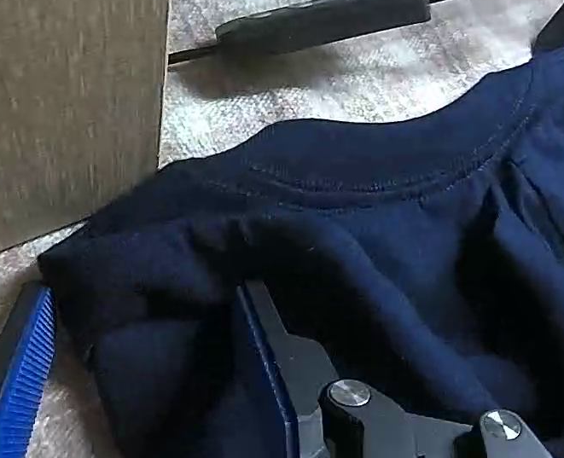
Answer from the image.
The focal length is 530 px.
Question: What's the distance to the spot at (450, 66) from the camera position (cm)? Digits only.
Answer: 22.8

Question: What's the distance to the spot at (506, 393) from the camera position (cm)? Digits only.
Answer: 16.7

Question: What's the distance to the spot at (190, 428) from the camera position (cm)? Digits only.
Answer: 13.4

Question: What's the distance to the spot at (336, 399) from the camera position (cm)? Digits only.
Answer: 8.6

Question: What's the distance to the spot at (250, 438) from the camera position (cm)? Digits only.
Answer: 13.2

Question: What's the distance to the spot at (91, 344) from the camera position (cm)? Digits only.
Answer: 13.4

